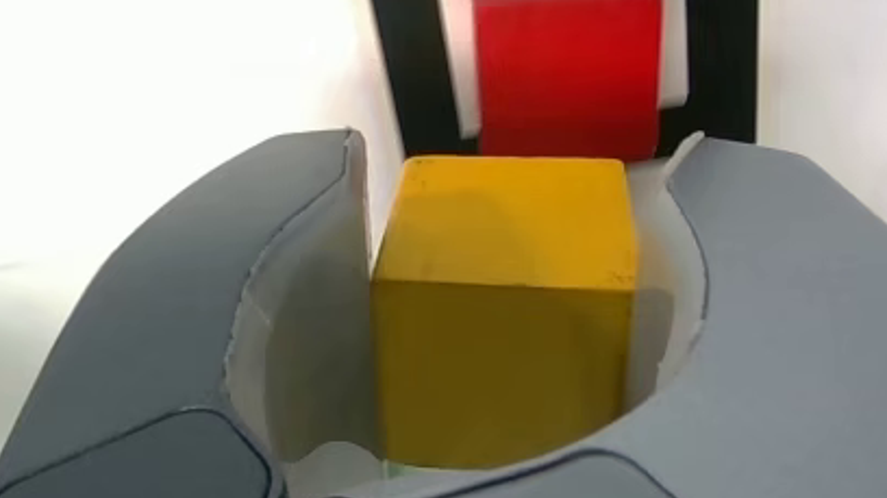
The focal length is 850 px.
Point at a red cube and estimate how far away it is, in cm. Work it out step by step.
Position in the image: (566, 18)
Endpoints: (477, 53), (659, 53)
Size in the image = 659 − 477 = 182 px
Actual size ≈ 3.9 cm
Depth = focal length × actual size / size in the image = 850 × 3.9 / 182 = 18.2 cm
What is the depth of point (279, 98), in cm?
24.0
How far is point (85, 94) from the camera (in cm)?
24.4
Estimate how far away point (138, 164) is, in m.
0.25
